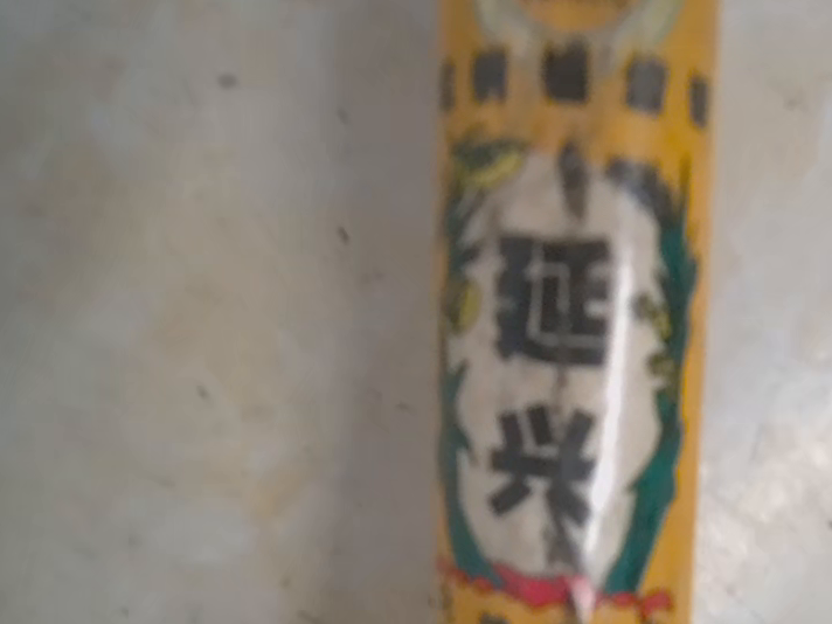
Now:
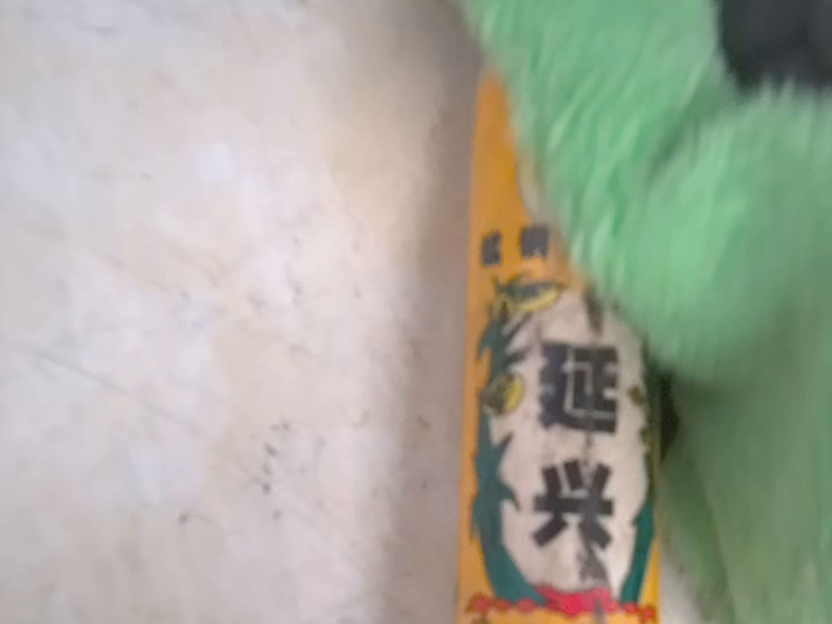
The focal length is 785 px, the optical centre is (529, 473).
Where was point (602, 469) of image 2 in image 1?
moved
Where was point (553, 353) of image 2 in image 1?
moved
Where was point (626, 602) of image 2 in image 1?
moved
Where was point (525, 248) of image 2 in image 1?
moved
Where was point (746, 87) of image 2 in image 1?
out of view
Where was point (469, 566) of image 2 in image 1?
moved
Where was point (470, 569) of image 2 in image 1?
moved
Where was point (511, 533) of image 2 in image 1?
moved
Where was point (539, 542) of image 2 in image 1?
moved
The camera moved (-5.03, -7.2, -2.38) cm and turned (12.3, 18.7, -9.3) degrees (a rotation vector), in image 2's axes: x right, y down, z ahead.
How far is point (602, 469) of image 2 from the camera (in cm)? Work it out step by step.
Same point in image 1: it moved, so can't triangulate
Depth ≈ 7.8 cm
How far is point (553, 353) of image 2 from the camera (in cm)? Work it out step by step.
Same point in image 1: it moved, so can't triangulate
Depth ≈ 7.8 cm
